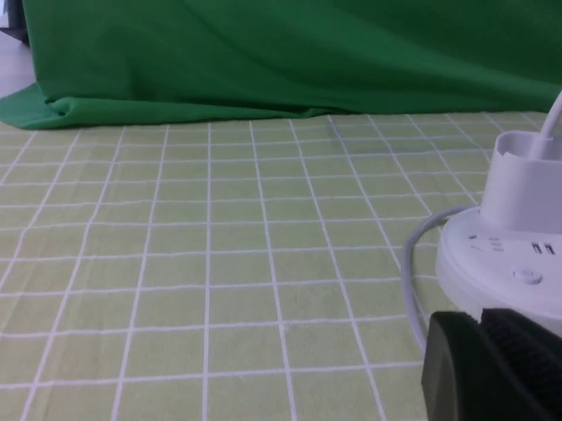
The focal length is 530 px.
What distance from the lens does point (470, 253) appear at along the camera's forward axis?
364mm

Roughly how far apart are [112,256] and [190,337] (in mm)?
116

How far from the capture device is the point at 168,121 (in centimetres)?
64.5

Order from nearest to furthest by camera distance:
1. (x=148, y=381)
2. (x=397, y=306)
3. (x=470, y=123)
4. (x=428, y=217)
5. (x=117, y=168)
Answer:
(x=148, y=381), (x=397, y=306), (x=428, y=217), (x=117, y=168), (x=470, y=123)

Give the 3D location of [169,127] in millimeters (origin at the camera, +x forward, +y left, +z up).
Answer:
(637, 134, 101)

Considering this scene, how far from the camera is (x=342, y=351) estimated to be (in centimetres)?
33.2

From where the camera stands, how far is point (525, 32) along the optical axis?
0.633 meters

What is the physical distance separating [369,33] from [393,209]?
0.853 ft

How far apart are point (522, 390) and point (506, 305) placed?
264 mm

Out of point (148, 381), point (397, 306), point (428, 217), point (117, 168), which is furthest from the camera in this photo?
point (117, 168)

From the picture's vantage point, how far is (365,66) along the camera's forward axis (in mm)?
637

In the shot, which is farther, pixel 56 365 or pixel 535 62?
pixel 535 62

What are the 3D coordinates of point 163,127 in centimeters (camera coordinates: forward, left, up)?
(63.4, 14.1, 9.9)

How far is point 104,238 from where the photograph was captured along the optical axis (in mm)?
439

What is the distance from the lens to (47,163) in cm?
55.3

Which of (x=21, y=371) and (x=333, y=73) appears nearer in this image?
(x=21, y=371)

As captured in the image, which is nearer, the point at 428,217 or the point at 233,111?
the point at 428,217

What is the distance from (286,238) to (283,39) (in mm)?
291

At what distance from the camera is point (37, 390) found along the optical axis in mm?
307

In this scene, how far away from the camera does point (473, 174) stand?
0.533 metres

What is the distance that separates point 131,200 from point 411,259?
0.258m

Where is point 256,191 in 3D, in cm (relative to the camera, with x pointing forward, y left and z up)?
(50.6, 2.4, 1.8)

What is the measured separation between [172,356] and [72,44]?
447 mm
